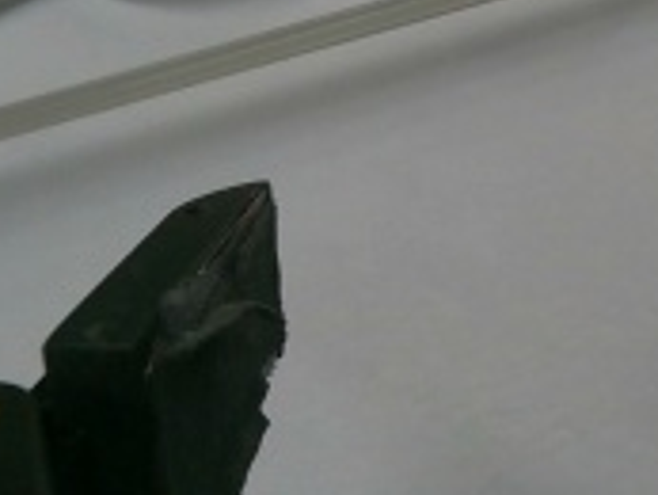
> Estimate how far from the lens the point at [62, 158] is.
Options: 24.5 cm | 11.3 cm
24.5 cm
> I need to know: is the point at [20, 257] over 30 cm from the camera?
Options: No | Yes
No
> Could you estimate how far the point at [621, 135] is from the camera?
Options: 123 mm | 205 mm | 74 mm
205 mm
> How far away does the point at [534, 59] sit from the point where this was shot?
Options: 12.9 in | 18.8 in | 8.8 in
8.8 in
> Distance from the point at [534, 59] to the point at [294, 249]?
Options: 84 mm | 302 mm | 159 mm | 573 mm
84 mm
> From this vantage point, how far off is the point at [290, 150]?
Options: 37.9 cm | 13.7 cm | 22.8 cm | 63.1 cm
22.8 cm
